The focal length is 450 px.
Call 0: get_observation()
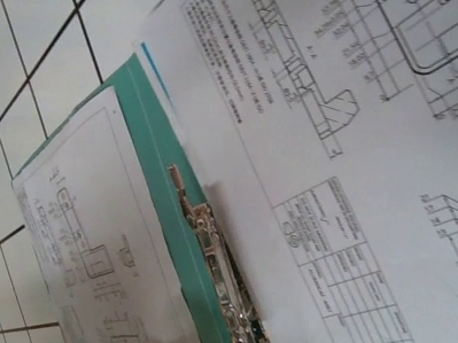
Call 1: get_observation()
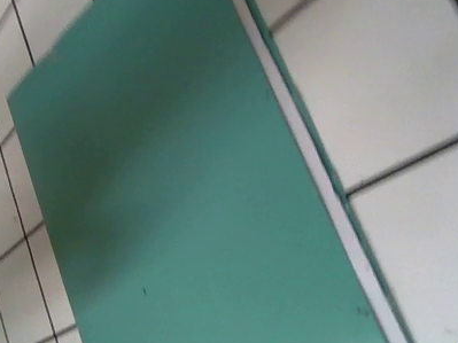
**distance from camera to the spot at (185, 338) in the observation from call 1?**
It's about 29.7 centimeters away.

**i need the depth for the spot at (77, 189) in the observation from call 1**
Somewhere near 37.0 centimeters.

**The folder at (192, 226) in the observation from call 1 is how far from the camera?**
It's about 29.2 centimeters away.

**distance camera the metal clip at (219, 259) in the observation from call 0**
I'd say 21.8 centimeters.

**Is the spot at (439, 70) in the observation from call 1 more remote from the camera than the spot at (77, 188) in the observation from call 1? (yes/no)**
no

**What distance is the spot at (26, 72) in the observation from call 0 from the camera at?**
Approximately 36.7 centimeters.

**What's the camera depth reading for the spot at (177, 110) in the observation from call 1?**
Roughly 29.8 centimeters from the viewpoint.

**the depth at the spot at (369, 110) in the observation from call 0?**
The depth is 16.5 centimeters.

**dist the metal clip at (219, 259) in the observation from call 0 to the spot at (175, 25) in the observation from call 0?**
Around 11.8 centimeters, point to point.

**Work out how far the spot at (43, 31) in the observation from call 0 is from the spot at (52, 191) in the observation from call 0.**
Around 12.1 centimeters, point to point.

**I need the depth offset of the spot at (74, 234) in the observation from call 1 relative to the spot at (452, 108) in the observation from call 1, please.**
Just about 17.3 centimeters.

